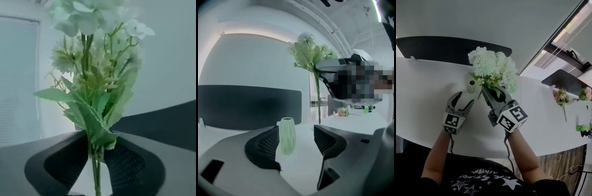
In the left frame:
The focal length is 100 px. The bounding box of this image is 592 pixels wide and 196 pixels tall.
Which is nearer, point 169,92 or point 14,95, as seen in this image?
point 169,92

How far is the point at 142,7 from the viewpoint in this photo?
0.389 metres

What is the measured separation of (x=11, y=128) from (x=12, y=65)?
1.939 ft

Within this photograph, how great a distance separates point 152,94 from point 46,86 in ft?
2.992

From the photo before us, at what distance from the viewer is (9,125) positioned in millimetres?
732

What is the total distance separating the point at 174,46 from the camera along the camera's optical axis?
1.076 feet

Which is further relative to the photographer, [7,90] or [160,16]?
[7,90]

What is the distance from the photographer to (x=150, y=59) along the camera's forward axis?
0.424 metres

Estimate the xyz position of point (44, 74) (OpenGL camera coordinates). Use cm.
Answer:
(-54.0, 22.7, -96.6)

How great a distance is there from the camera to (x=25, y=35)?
0.929 m

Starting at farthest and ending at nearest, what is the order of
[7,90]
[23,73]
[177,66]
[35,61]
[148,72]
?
1. [35,61]
2. [23,73]
3. [7,90]
4. [148,72]
5. [177,66]

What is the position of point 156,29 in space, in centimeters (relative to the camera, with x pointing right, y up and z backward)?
(27.0, 30.9, -37.2)

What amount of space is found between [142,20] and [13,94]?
1.132 metres

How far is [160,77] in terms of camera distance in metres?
0.401

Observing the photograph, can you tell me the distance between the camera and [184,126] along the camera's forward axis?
0.213 metres

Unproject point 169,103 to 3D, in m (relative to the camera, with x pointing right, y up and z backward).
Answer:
(0.296, -0.033, -0.387)

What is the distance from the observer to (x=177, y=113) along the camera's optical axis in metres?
0.225

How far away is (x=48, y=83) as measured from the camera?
0.968 meters

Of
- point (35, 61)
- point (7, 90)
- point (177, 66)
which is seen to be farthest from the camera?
point (35, 61)

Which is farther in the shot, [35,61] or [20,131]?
[35,61]

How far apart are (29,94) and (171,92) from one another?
1.062 meters

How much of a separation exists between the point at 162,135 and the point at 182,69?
0.266 metres

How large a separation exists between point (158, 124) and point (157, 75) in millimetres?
240
